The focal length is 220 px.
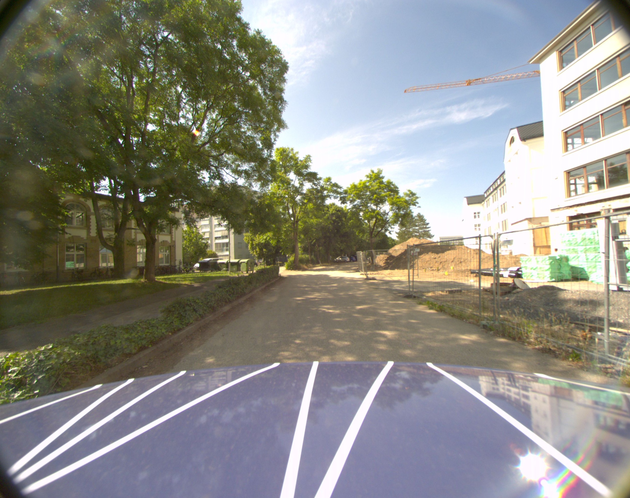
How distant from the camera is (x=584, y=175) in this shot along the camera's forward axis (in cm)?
1918

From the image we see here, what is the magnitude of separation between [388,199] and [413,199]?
3509mm

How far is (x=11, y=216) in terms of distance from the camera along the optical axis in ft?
27.4

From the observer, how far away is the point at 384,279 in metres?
15.9

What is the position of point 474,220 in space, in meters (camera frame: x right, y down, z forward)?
(50.62, -10.02, 70.81)

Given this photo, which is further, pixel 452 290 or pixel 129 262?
pixel 129 262

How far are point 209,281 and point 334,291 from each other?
871 cm

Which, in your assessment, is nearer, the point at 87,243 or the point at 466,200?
the point at 87,243

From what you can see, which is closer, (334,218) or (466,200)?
(334,218)

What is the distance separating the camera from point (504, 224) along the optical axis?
51.9 m

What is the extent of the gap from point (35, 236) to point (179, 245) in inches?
680

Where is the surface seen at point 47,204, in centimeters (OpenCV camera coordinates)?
(-1335, -234, 1100)

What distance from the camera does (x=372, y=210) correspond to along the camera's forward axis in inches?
972

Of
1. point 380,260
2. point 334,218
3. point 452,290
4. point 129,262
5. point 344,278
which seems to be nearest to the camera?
point 452,290

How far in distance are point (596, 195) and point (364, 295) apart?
23316 mm

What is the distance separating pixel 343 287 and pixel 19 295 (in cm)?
1582

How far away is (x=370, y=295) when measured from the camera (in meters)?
9.97

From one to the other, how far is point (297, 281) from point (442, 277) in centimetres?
1031

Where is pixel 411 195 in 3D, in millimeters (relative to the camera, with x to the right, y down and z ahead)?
(10727, -6261, 24946)

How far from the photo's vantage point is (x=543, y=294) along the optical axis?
6418 mm

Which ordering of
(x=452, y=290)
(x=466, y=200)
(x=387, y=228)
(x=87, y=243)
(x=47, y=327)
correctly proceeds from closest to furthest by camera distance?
(x=47, y=327)
(x=452, y=290)
(x=87, y=243)
(x=387, y=228)
(x=466, y=200)

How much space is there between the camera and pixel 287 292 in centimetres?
1091

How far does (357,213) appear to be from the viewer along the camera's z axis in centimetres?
2965
